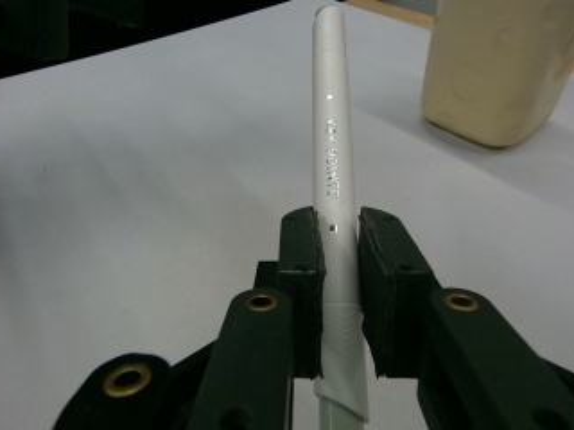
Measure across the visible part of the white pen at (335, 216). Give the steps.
True size: about 1.0 cm
Opposite edges: (317, 218), (358, 215)
Size in the image = sqrt((358 - 317)^2 + (218 - 215)^2) = 41 px
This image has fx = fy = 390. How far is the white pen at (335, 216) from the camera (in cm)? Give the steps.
Depth = focal length * true size / size in the image = 390 * 1.0 / 41 = 9.5 cm
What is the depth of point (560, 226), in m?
0.225
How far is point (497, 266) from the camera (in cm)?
20.7
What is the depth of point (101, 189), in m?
0.274
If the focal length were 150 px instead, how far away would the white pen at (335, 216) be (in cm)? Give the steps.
Depth = focal length * true size / size in the image = 150 * 1.0 / 41 = 3.7 cm
